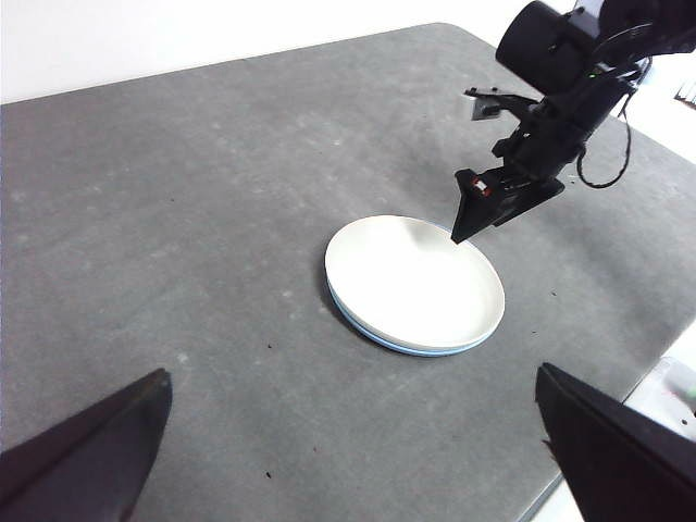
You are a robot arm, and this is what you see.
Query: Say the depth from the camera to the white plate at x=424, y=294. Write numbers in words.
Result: Fifty-five centimetres
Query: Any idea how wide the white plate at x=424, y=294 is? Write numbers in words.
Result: Twenty centimetres
